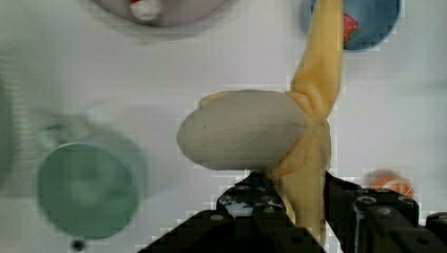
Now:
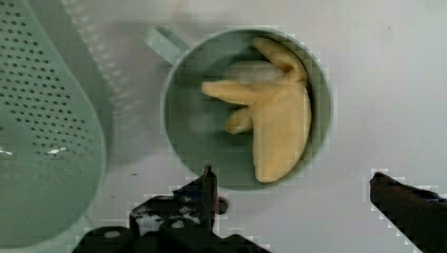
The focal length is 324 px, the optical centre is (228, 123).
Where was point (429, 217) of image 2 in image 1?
on the gripper
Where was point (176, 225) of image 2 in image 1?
on the gripper
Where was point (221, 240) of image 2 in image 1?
on the gripper
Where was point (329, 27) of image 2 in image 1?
out of view
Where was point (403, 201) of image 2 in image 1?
on the gripper
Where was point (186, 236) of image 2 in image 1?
on the gripper
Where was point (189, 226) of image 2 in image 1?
on the gripper
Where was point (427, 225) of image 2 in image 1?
on the gripper
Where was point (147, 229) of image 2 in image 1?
on the gripper
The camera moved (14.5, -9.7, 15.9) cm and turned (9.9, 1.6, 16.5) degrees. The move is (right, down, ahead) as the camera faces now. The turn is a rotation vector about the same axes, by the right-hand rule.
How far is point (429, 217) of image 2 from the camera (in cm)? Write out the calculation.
In image 1: it moves with the camera, so can't triangulate
Estimated depth ≈ 12.1 cm
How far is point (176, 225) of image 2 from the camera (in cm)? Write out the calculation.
In image 1: it moves with the camera, so can't triangulate
Estimated depth ≈ 9.8 cm
